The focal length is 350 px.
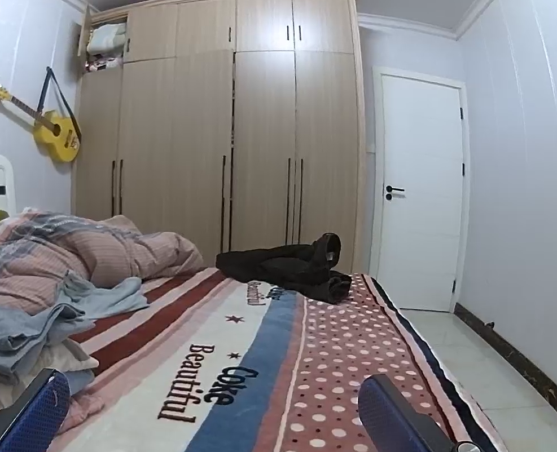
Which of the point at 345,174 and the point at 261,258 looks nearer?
the point at 261,258

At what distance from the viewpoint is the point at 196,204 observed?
2.30 metres

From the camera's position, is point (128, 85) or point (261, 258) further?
point (128, 85)

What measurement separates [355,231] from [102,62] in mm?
2294

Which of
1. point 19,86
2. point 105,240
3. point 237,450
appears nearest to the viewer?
point 237,450

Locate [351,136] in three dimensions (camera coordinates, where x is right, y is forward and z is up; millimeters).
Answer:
(491, 2215, 594)

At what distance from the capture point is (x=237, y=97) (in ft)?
7.34

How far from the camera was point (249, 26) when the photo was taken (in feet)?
7.21

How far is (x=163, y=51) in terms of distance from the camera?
224.6 centimetres

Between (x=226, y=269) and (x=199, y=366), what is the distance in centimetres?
84.4

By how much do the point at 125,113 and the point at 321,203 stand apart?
5.066 feet

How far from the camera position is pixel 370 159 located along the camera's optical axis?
276.1 cm

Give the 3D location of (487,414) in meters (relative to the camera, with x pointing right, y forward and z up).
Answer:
(1.009, 1.206, -0.785)

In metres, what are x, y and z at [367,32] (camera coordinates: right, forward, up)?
(0.853, 2.672, 1.706)

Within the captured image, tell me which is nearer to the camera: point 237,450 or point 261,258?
point 237,450

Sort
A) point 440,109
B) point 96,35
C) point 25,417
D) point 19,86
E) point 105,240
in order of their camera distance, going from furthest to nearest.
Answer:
point 440,109
point 96,35
point 19,86
point 105,240
point 25,417

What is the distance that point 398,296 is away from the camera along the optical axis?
283.7cm

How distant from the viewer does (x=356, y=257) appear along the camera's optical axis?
2.31 meters

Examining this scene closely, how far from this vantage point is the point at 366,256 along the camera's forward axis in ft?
9.28

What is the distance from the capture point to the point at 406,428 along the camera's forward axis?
8.1cm

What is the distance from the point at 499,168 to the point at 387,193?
975 mm

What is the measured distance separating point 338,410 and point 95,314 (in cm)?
68.7

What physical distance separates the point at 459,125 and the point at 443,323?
1659mm
